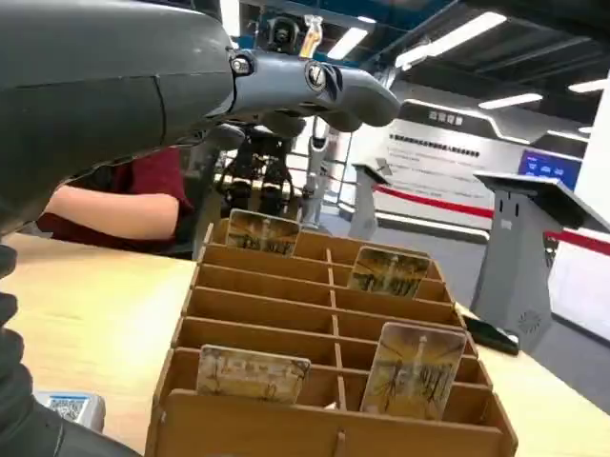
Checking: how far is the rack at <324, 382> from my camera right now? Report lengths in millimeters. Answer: 229 mm.
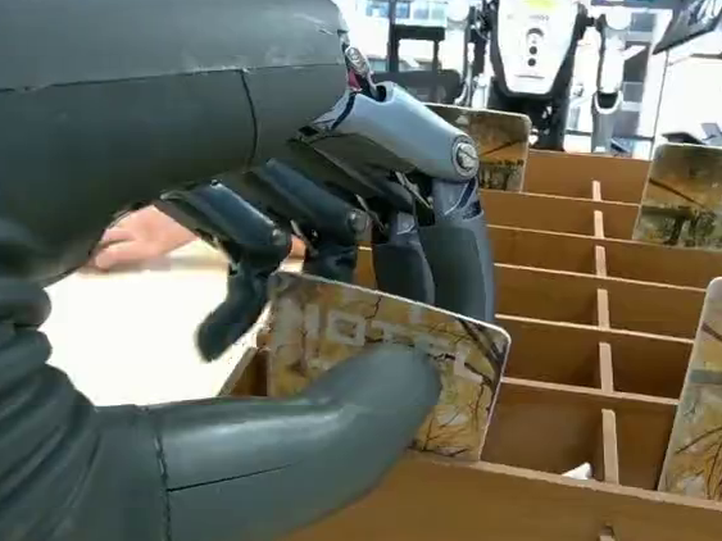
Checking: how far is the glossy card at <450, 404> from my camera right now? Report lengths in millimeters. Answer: 115 mm.
